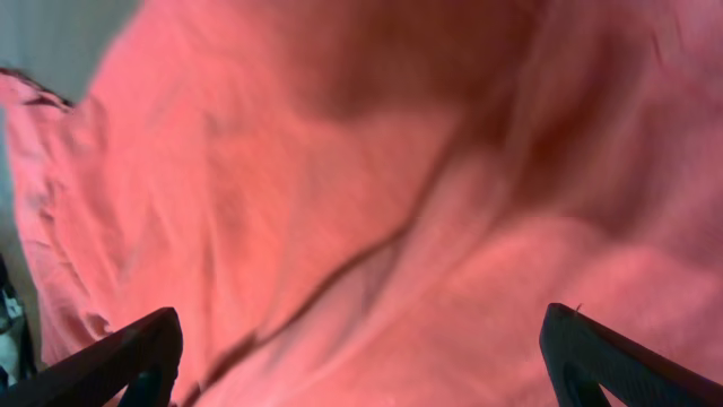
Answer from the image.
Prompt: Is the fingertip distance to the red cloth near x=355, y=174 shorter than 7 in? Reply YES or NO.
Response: YES.

